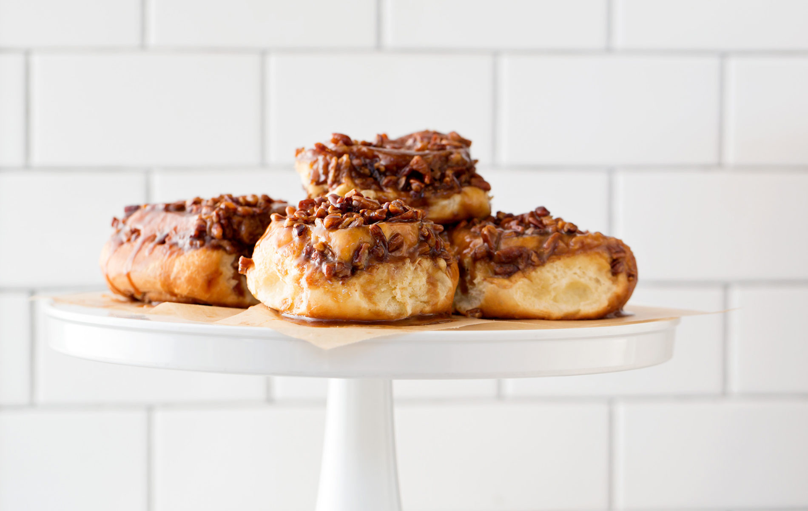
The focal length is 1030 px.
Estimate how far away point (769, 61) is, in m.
0.735
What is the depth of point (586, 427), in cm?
74.0
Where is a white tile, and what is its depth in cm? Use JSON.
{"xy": [129, 380], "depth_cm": 72.8}
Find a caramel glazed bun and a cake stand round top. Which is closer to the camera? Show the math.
Caramel glazed bun: at (352, 261), depth: about 41.3 cm
Cake stand round top: at (364, 354), depth: about 37.2 cm
Compare the depths: 37.2 < 41.3
Answer: cake stand round top
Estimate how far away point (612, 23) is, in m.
0.730
